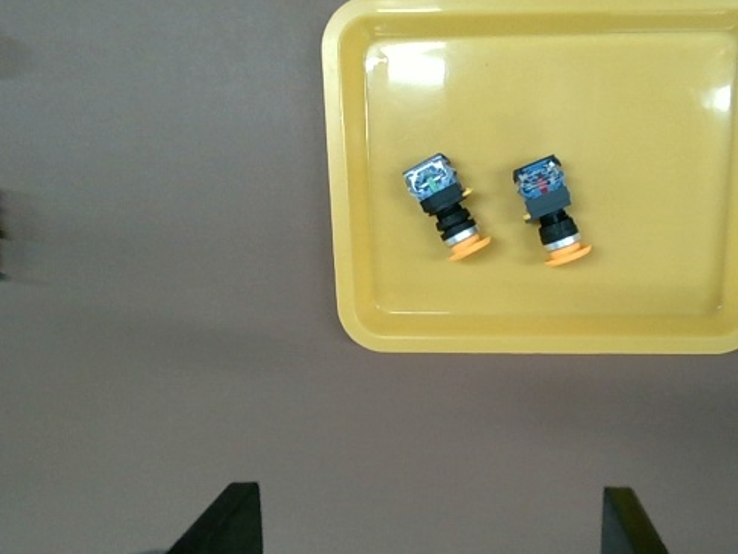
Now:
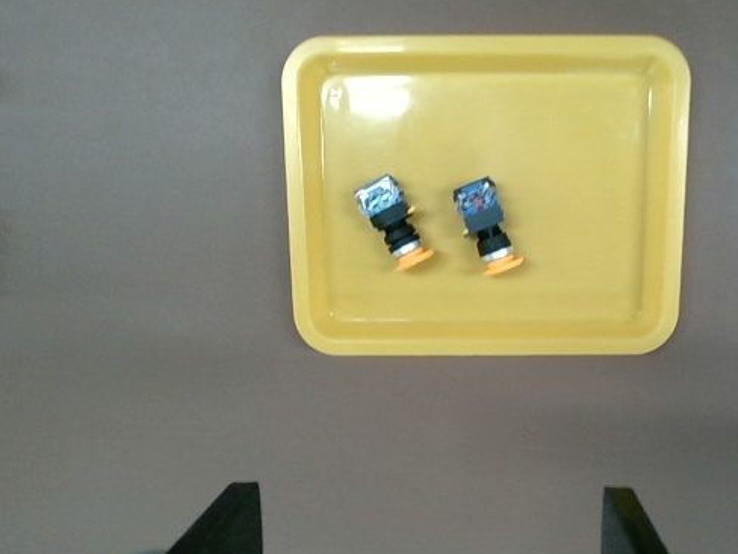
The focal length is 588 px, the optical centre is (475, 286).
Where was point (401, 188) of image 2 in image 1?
[455, 168]
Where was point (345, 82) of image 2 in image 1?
[392, 49]
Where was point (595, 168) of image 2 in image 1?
[674, 144]
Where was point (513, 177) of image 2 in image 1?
[581, 155]
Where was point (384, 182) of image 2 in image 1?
[436, 161]
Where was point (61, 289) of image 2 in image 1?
[91, 279]
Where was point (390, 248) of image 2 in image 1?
[443, 236]
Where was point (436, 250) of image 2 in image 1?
[493, 237]
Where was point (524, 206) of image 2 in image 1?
[592, 187]
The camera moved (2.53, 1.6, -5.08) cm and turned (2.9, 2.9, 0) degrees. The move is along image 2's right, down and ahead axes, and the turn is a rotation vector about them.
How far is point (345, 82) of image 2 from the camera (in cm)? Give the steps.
Same point in image 1: (392, 49)
Lens distortion: small
Corrected for the turn = (392, 49) rotated by (-2.9, -2.9, 0) degrees = (363, 81)
Parallax in x = 363 - 345 = 18 px
Pixels from centre = 363 - 475 = -112 px
Depth = (focal length × move right - pixels from centre × move ahead) / parallax = (588 × 2.53 - (-112) × (-5.08)) / 18 = (1487.64 - 568.96) / 18 = 918.68 / 18 = 51.0 cm
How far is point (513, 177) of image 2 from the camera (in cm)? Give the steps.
Same point in image 1: (581, 155)
Lens distortion: small
Corrected for the turn = (581, 155) rotated by (-2.9, -2.9, 0) degrees = (550, 187)
Parallax in x = 550 - 513 = 37 px
Pixels from centre = 550 - 475 = 75 px
Depth = (focal length × move right - pixels from centre × move ahead) / parallax = (588 × 2.53 - 75 × (-5.08)) / 37 = (1487.64 - (-381)) / 37 = 1868.64 / 37 = 50.5 cm
